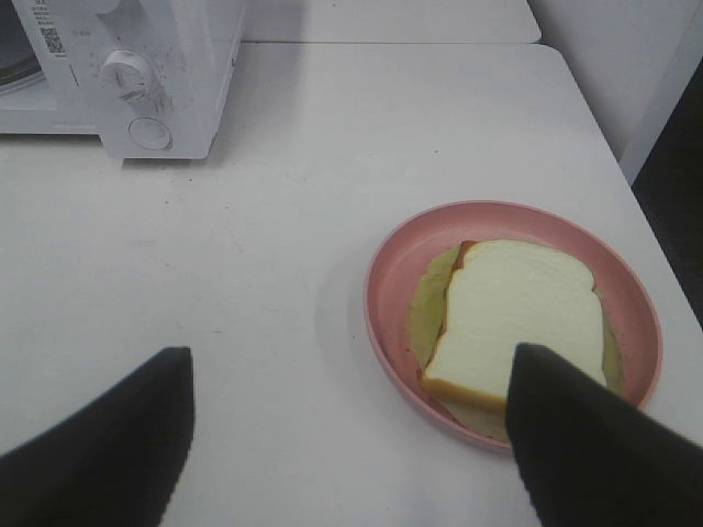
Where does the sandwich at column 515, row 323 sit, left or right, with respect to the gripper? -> Right
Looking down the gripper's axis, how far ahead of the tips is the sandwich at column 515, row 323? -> 21.7 centimeters
